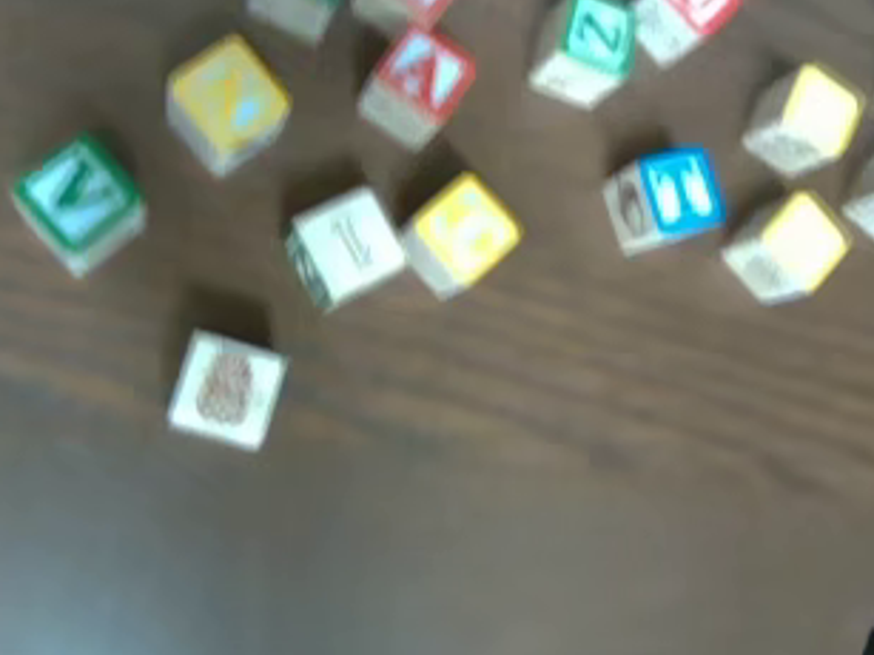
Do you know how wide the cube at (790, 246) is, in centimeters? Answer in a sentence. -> A gripper closing on the cube at (790, 246) needs an opening of about 4.4 cm.
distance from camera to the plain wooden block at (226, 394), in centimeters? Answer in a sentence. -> Seen from the camera, the plain wooden block at (226, 394) lies at a depth of 29.9 cm.
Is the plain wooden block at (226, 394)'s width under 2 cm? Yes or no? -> No.
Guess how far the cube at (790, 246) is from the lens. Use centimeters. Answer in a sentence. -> The z-distance from the camera to the cube at (790, 246) is 36.8 cm.
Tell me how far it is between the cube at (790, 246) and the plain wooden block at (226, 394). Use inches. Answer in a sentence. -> The 3D distance between the cube at (790, 246) and the plain wooden block at (226, 394) comes to 9.0 in.
